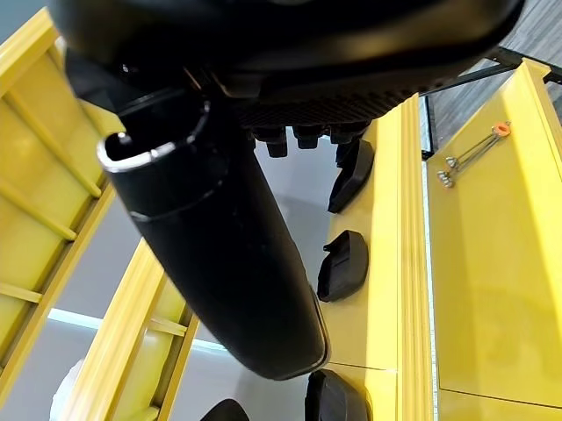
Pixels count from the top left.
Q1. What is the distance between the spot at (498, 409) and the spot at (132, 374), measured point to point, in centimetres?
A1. 75.1

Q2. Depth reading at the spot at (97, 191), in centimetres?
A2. 60.2

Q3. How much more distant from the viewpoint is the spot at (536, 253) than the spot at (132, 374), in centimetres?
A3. 23.3

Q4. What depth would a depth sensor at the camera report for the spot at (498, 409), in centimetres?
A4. 57.5

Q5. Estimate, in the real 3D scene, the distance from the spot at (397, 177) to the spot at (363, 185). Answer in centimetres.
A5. 17.3

